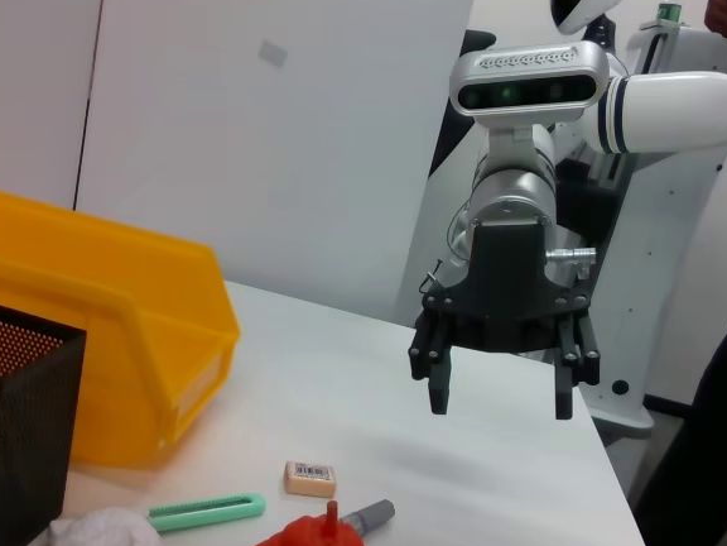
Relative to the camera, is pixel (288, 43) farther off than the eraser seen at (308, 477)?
yes

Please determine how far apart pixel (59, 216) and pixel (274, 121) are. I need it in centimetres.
around 35.1 centimetres

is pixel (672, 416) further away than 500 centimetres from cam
no

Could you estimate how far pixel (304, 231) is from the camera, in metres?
around 0.899 metres

